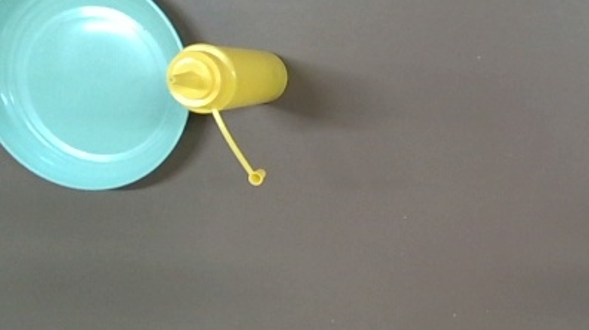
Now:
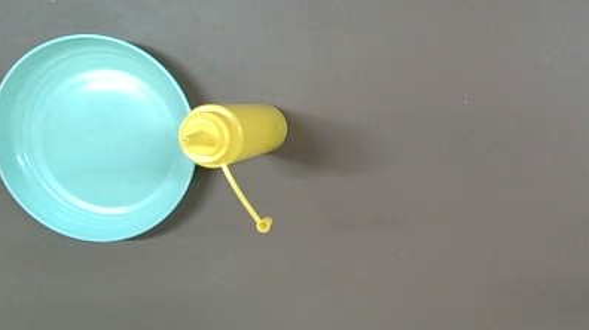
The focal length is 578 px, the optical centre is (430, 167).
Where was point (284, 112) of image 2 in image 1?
[285, 60]
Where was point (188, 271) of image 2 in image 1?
[179, 224]
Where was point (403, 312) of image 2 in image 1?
[403, 278]
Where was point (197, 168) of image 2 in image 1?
[190, 116]
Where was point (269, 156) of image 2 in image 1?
[268, 107]
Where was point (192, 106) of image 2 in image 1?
[184, 46]
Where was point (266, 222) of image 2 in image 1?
[260, 174]
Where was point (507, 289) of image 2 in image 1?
[514, 258]
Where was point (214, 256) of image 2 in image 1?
[207, 210]
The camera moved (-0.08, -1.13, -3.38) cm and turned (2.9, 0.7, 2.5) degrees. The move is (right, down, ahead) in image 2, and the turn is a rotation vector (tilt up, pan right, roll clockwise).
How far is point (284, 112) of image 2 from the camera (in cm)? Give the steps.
Same point in image 1: (285, 60)
Lens distortion: small
Corrected for the turn = (285, 60) rotated by (-2.9, -0.7, -2.5) degrees = (275, 96)
Parallax in y = 96 − 112 = -16 px
Pixels from centre = 96 − 167 = -71 px
Depth = (focal length × move down − pixels from centre × move ahead) ÷ parallax = (578 × (-1.13) − (-71) × (-3.38)) ÷ (-16) = (-653.14 − 239.98) ÷ (-16) = -893.12 ÷ (-16) = 55.8 cm
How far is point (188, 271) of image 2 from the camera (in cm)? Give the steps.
Same point in image 1: (179, 224)
Lens distortion: small
Corrected for the turn = (179, 224) rotated by (-2.9, -0.7, -2.5) degrees = (172, 265)
Parallax in x = 172 − 188 = -16 px
Pixels from centre = 172 − 430 = -258 px
Depth = (focal length × move right − pixels from centre × move ahead) ÷ parallax = (578 × (-0.08) − (-258) × (-3.38)) ÷ (-16) = (-46.24 − 872.04) ÷ (-16) = -918.28 ÷ (-16) = 57.4 cm
